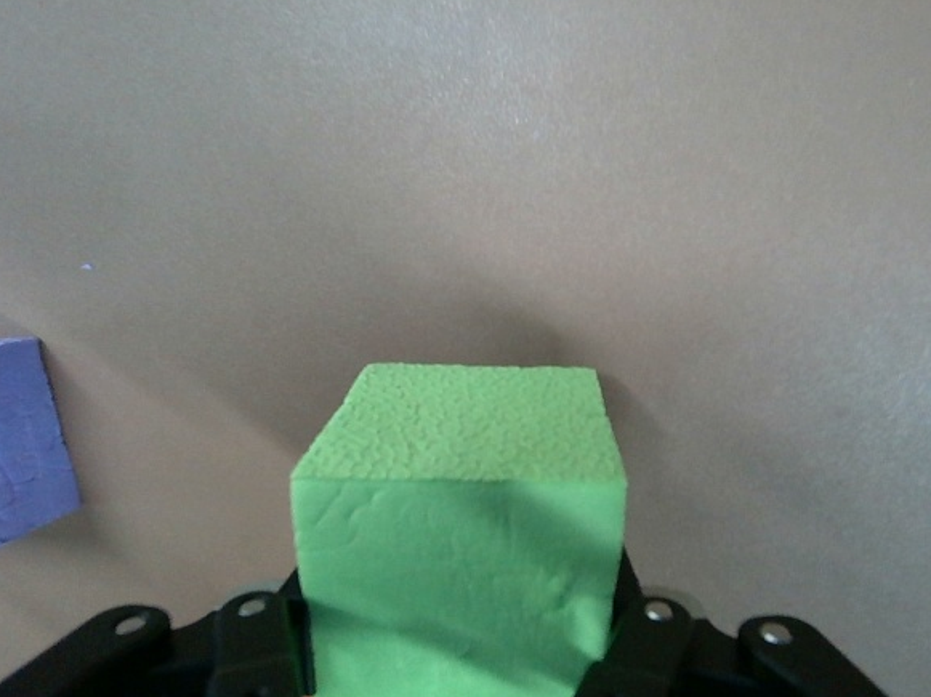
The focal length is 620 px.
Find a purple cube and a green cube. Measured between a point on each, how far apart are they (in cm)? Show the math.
Purple cube: pixel (28, 465), depth ≈ 20.1 cm
Green cube: pixel (457, 545), depth ≈ 11.1 cm
Gap in the image plane ≈ 14.8 cm
Depth gap = 20.1 - 11.1 = 9.0 cm
Distance = √(gap in the image plane² + depth gap²) = √(14.8² + 9.0²) = 17.3 cm
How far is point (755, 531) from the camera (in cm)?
18.1
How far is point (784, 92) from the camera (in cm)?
15.6
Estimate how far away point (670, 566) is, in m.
0.19
